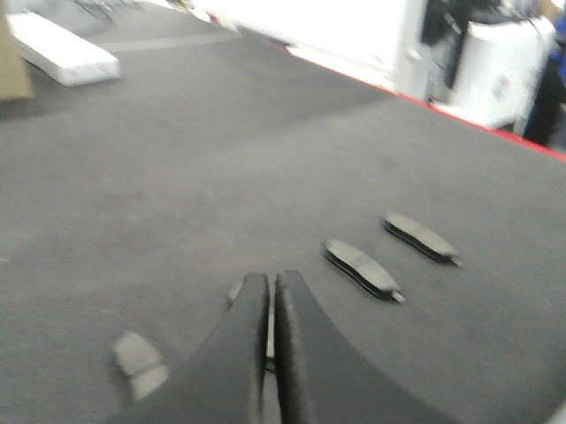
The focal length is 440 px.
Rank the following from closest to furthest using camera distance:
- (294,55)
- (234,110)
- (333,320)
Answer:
(333,320)
(234,110)
(294,55)

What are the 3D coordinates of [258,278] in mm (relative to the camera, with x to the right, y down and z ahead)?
(-4, 25, 124)

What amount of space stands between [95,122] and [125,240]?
40.0 centimetres

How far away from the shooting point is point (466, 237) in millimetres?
593

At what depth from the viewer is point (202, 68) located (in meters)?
1.193

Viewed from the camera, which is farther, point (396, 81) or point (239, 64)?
point (239, 64)

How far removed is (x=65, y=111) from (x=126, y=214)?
16.47 inches

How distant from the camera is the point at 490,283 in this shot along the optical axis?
519 millimetres

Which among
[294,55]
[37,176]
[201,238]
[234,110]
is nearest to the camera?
[201,238]

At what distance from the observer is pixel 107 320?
17.51 inches

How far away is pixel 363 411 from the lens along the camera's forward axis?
0.065 meters

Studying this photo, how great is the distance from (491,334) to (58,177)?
2.035 ft

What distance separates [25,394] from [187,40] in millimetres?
1269

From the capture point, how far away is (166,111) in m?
0.921

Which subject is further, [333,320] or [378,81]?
[378,81]

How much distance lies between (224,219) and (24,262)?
24.3 centimetres

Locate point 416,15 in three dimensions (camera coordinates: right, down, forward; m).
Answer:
(0.344, -0.427, 1.061)

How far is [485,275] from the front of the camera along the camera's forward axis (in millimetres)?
531

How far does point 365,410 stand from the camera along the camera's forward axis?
65 mm

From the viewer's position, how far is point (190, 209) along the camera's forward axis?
0.617 meters

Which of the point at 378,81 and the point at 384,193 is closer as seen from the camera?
the point at 384,193

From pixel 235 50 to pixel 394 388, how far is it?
1.383 meters

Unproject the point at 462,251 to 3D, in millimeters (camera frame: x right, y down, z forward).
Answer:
(245, 77, 568)
